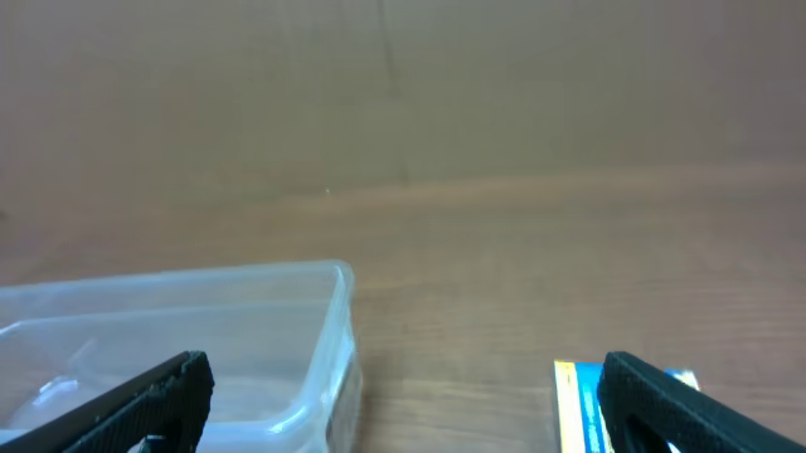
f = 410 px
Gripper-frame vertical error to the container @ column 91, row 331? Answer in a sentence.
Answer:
Go 6.1 inches down.
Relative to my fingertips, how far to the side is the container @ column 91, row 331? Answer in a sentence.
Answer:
My estimate is 10.4 inches left.
